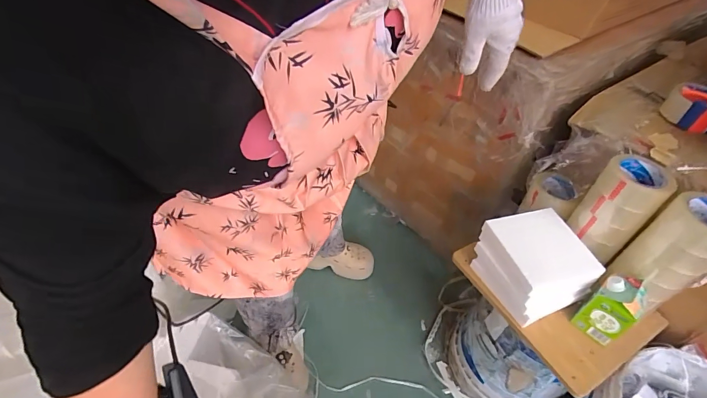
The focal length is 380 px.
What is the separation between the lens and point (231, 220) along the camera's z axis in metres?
0.579

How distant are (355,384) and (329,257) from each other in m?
0.388

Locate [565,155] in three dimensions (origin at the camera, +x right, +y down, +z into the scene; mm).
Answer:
(464, -95, 836)

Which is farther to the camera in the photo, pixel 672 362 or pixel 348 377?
pixel 348 377

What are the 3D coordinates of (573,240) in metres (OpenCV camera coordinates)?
(0.444, 0.084, 0.769)

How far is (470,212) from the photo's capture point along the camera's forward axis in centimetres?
118.0

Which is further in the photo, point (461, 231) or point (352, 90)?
point (461, 231)

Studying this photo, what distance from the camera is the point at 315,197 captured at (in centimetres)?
52.2

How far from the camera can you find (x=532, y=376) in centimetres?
84.2

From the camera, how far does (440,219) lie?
129.0 centimetres

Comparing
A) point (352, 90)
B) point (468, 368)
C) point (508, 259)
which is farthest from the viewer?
point (468, 368)

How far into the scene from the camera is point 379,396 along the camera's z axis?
3.427ft

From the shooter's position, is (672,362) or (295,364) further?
(295,364)

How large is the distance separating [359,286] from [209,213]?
33.01 inches

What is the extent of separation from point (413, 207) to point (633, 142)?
0.734 m

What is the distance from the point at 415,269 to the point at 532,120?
68.9 centimetres

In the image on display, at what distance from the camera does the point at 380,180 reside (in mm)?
1448

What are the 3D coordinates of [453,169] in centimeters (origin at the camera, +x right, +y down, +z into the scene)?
(30.1, -8.9, 114.5)

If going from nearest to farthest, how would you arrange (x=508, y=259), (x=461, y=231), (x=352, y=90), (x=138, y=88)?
(x=138, y=88)
(x=352, y=90)
(x=508, y=259)
(x=461, y=231)

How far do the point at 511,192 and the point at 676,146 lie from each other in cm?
36.8

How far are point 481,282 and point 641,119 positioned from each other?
0.472 meters

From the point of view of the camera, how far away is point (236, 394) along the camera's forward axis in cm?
73.8

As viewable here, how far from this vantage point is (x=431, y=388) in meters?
1.073
